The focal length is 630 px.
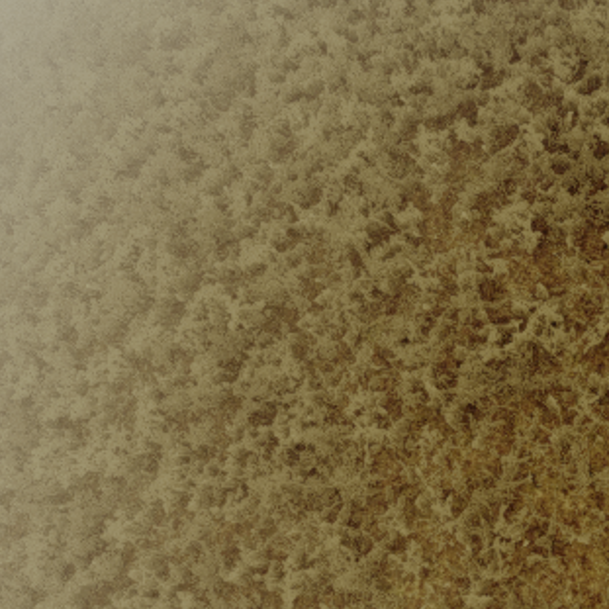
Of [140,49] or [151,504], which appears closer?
[151,504]

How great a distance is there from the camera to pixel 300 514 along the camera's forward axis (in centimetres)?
780

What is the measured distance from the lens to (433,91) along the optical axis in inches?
337

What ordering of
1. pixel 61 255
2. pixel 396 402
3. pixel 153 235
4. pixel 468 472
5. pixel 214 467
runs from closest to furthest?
pixel 468 472, pixel 396 402, pixel 214 467, pixel 153 235, pixel 61 255

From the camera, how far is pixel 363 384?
795cm

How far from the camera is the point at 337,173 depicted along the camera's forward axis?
8.65 metres

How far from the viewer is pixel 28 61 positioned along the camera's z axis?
14122mm

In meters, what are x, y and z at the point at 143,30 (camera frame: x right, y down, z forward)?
(-3.43, -5.92, 12.94)

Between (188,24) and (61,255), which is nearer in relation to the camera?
(61,255)

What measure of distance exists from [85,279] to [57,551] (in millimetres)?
4154

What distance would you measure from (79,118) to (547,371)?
10051mm

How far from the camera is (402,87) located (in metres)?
8.98

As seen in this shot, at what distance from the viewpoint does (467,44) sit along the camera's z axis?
28.1ft

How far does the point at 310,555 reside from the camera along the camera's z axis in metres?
7.07

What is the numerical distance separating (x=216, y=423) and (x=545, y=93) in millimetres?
6305

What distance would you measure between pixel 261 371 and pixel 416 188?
324 centimetres

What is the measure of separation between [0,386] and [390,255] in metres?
6.82

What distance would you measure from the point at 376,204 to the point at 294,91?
3184mm

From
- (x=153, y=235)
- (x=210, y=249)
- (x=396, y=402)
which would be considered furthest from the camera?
(x=153, y=235)

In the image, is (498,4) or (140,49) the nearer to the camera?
(498,4)

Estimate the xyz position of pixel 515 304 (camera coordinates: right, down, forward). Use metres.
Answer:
(2.41, -0.03, 7.06)

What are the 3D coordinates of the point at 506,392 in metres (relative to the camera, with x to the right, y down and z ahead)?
(2.26, 0.94, 7.07)

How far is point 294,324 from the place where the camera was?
8.76m
